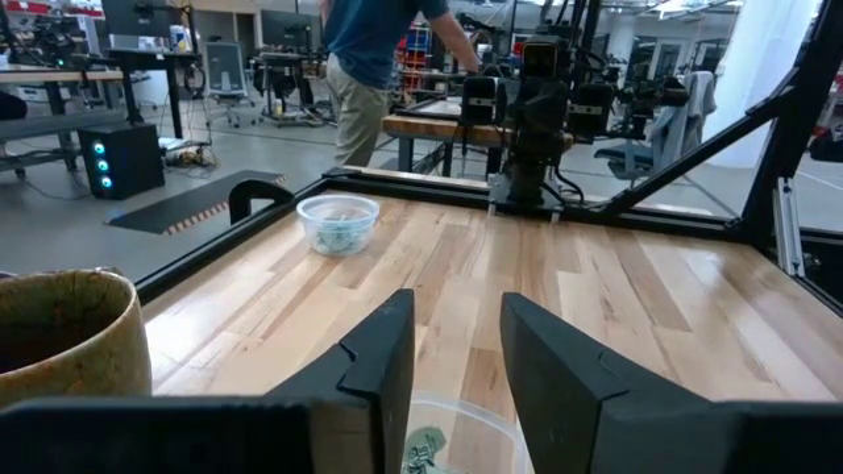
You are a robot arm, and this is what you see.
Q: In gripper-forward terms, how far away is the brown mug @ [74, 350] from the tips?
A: 63 millimeters forward.
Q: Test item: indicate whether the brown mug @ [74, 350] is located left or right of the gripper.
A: The answer is left.
